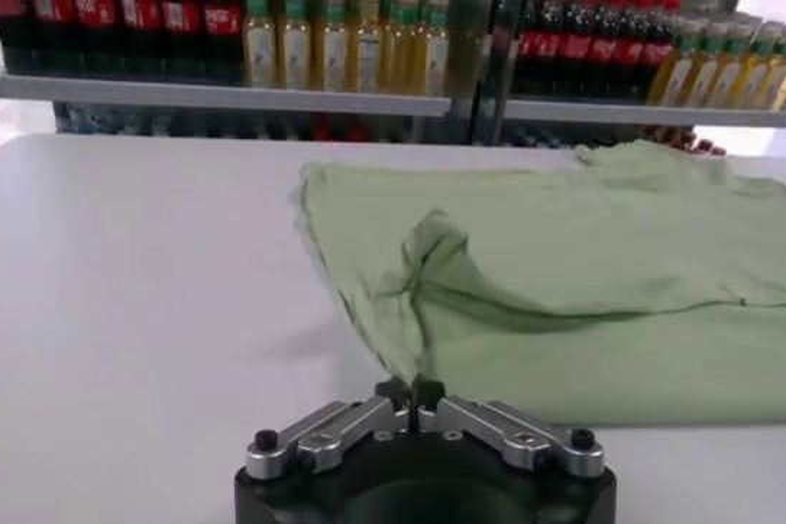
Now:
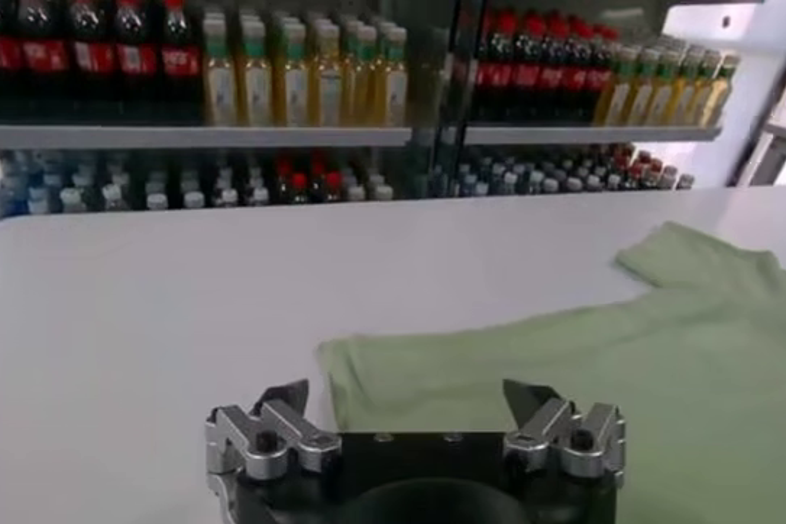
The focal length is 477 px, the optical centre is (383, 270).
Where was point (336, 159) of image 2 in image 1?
[376, 132]
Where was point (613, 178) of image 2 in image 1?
hidden
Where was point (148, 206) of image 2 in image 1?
hidden
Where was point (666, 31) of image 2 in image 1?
[740, 8]
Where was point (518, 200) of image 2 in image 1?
[548, 154]
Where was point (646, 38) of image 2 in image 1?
[715, 14]
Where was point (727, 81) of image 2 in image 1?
out of view
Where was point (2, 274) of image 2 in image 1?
[13, 178]
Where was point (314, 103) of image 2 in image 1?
[352, 67]
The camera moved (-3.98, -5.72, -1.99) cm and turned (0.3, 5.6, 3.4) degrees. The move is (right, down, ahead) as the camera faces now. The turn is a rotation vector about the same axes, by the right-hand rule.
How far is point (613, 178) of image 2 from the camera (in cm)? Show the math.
Match in image 1: hidden, so can't triangulate
Depth by eye ≈ 135.6 cm
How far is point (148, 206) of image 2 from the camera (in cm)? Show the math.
Match in image 1: hidden, so can't triangulate
Depth by eye ≈ 98.5 cm
